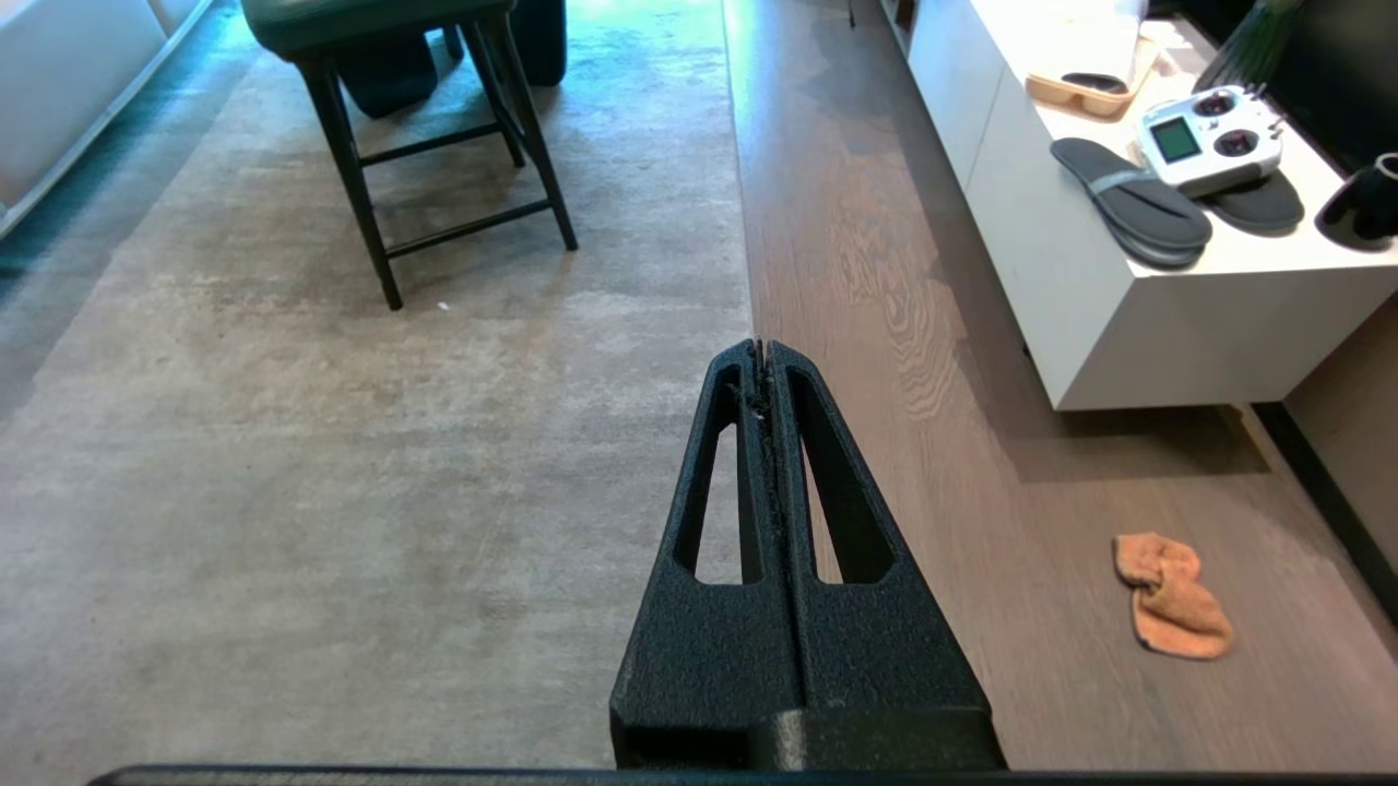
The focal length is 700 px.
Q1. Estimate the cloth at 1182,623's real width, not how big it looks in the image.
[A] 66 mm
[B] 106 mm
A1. [B]

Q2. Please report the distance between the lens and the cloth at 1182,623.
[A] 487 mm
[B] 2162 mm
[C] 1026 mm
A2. [C]

